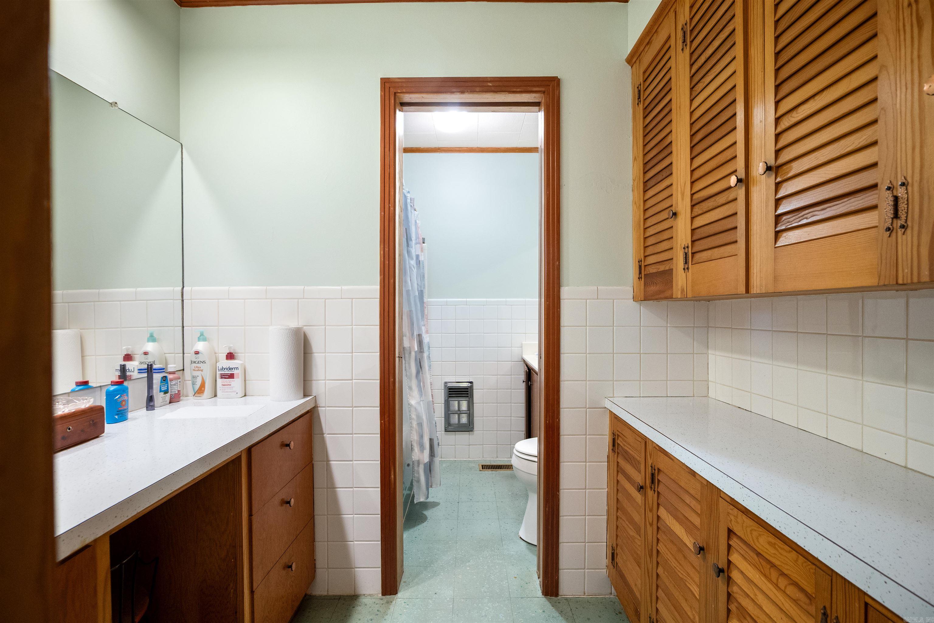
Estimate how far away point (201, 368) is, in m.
1.62
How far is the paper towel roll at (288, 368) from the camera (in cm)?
163.0
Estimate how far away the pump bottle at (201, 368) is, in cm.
165.2
